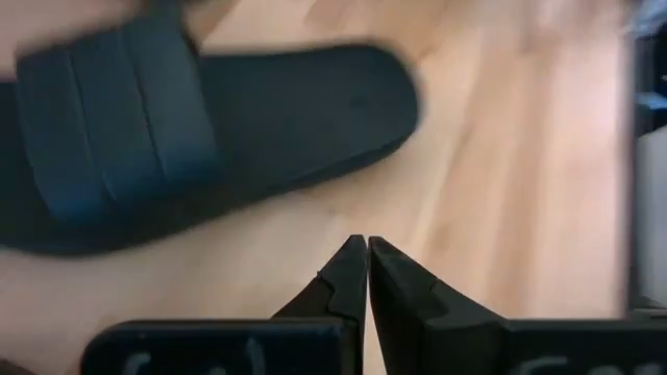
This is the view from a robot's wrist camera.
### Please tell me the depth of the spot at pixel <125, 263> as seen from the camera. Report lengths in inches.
approx. 6.2 inches

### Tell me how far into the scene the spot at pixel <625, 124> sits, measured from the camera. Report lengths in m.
approx. 0.285 metres

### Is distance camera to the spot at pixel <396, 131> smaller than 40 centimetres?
yes

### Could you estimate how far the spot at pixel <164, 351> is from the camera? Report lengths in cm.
approx. 3.5 centimetres

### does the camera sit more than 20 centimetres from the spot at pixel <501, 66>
yes

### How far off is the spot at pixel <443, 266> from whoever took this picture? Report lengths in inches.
approx. 7.8 inches

